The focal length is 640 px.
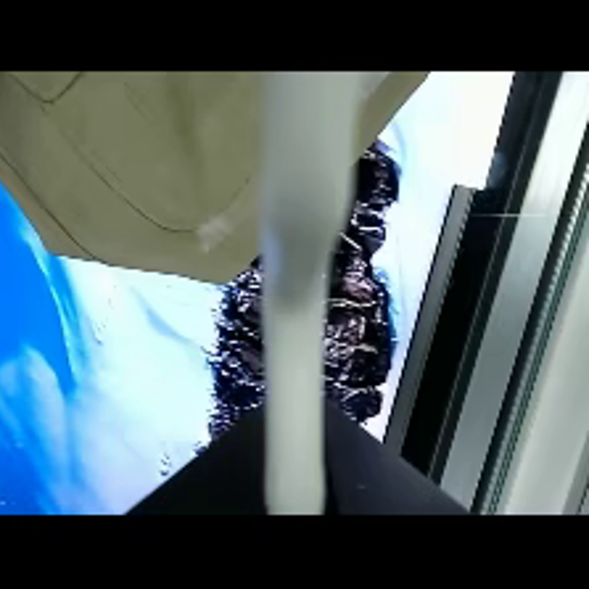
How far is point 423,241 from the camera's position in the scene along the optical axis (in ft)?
1.211

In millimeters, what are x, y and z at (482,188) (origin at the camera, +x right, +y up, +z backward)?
(108, 61, -368)

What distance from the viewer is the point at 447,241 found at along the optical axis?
0.370m

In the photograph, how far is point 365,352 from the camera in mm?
374

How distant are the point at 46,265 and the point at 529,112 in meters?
0.287

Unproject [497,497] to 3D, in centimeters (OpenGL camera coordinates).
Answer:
(12.6, -12.6, -39.4)

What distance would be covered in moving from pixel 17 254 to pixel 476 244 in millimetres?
263

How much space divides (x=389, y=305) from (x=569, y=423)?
13.6cm

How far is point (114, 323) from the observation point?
0.361 meters

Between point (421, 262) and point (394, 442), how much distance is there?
110 millimetres

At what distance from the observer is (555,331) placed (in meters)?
0.385

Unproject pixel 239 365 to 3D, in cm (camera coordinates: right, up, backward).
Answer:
(-3.2, -4.2, -36.8)

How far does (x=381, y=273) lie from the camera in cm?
36.9

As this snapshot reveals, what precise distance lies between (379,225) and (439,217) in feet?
0.118

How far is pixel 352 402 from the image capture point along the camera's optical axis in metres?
0.377

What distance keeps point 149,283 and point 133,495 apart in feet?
0.420

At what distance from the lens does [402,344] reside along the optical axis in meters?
0.376

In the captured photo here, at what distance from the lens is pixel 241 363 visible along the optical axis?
1.208 feet
